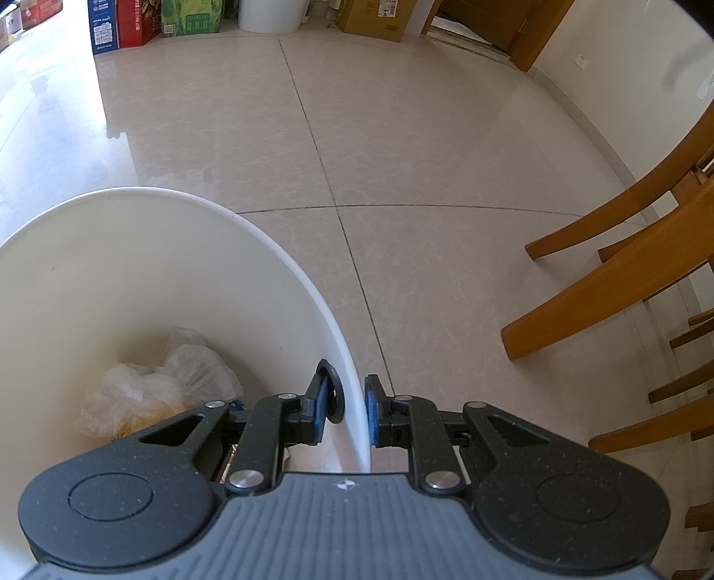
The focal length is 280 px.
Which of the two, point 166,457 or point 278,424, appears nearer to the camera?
point 166,457

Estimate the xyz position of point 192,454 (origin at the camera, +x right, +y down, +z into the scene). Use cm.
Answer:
(-4.3, 4.7, 6.3)

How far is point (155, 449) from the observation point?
60mm

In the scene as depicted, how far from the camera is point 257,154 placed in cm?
44.5

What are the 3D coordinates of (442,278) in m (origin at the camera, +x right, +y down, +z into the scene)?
(0.158, -0.019, 0.448)

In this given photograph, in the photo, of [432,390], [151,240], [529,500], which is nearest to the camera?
[529,500]

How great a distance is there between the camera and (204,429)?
78 millimetres

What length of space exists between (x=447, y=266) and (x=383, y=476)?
440 mm

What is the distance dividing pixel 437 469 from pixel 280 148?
0.521m

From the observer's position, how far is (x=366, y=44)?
0.774 meters

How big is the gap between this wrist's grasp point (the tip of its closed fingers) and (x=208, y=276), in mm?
129

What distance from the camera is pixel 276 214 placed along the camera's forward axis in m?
0.420

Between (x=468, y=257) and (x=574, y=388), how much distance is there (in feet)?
1.248

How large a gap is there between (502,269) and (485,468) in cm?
50.1

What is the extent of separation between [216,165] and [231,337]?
1.141 feet

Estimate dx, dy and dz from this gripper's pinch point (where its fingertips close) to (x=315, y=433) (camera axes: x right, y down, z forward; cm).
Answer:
(-1.2, 1.8, -3.1)

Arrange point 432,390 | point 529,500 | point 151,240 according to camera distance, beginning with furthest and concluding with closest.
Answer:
point 432,390 → point 151,240 → point 529,500

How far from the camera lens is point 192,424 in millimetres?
85

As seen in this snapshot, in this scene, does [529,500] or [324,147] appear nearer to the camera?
[529,500]

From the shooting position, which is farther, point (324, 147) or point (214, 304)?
point (324, 147)

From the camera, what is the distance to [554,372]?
0.441 m

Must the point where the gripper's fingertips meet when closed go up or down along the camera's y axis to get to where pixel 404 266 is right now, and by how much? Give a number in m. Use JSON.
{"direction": "up", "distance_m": 0.074}

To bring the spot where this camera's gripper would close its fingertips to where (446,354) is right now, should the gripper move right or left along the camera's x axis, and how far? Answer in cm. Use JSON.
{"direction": "right", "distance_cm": 15.0}

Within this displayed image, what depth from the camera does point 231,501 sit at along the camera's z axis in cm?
4.9

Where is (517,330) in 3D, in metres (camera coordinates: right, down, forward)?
(0.292, 0.069, 0.417)

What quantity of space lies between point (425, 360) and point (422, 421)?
32.3 cm

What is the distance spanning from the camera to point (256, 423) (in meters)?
0.085
